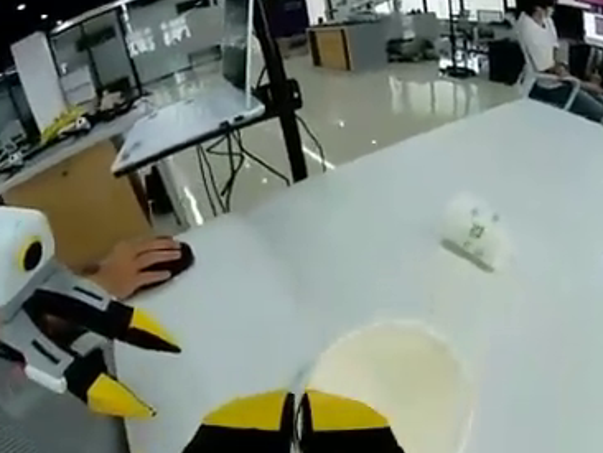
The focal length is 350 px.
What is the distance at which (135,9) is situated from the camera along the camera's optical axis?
4.637 m

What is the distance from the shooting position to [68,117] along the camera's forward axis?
5.629 ft

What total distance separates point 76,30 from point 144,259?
255.91 inches

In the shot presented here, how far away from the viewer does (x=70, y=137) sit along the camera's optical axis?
5.294 ft

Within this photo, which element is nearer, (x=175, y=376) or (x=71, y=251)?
(x=175, y=376)

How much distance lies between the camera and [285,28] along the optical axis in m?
5.630

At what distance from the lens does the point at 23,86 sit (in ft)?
14.314

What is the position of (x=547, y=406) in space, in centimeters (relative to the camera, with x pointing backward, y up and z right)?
(-22.6, -16.5, 22.7)

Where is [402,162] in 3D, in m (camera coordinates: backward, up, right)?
(-0.640, 0.123, 0.195)

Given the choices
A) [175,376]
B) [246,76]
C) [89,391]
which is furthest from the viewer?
[246,76]

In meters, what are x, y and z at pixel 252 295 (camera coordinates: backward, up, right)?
(-0.418, -0.086, -0.060)

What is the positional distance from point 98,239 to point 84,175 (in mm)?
403

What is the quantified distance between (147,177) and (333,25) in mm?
3696

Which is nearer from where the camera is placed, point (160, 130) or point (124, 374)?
point (124, 374)

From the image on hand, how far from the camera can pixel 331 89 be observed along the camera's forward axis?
3890 mm

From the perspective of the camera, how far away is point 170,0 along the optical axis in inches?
187.62

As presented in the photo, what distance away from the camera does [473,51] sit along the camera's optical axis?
3.759 m

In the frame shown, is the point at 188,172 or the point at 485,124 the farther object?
the point at 188,172

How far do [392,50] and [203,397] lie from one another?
517.9 centimetres

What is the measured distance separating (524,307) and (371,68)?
4885 mm

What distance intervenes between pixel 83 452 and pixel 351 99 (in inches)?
143.61

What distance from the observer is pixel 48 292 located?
0.220m

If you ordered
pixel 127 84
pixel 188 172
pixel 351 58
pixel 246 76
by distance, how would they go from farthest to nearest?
1. pixel 127 84
2. pixel 351 58
3. pixel 188 172
4. pixel 246 76
